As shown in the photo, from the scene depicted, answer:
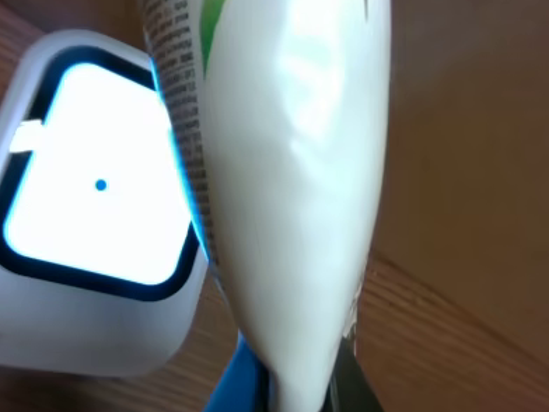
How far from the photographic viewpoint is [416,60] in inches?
9.15

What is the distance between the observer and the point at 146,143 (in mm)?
181

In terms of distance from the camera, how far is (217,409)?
64mm

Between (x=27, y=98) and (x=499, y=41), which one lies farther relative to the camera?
(x=499, y=41)

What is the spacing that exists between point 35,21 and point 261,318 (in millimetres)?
263

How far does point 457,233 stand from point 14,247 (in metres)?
0.291

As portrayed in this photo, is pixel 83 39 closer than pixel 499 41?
Yes

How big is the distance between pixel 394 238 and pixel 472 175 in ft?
0.302

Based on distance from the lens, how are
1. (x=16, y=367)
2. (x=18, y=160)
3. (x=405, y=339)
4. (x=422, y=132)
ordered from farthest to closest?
(x=405, y=339) → (x=422, y=132) → (x=16, y=367) → (x=18, y=160)

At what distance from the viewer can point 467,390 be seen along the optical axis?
349mm

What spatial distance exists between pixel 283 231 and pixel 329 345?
0.020 metres

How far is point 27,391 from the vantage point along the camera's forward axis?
7.83 inches

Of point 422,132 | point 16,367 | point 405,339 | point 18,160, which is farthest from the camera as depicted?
point 405,339

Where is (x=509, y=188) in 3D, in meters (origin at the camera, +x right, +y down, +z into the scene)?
(0.153, -0.011, 0.288)

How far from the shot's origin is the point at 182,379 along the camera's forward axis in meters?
0.236

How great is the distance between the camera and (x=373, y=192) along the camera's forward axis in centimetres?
7.8

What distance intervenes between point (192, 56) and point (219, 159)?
16 mm

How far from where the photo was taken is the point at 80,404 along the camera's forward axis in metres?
0.207

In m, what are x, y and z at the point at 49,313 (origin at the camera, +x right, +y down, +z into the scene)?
(-0.083, 0.039, 0.172)

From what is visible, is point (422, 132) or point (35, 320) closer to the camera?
point (35, 320)

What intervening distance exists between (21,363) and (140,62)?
0.128 m

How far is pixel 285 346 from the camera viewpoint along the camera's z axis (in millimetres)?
72

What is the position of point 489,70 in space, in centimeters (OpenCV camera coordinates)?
(11.0, -6.9, 22.5)
